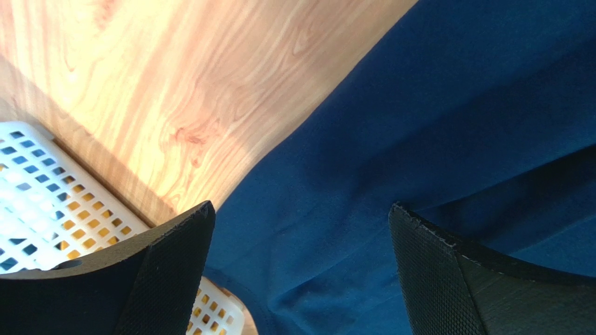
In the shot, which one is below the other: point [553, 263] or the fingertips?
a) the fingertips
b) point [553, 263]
b
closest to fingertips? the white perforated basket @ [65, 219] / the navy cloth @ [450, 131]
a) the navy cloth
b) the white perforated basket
a
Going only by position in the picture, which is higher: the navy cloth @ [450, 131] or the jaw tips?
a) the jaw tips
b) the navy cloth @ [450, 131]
b
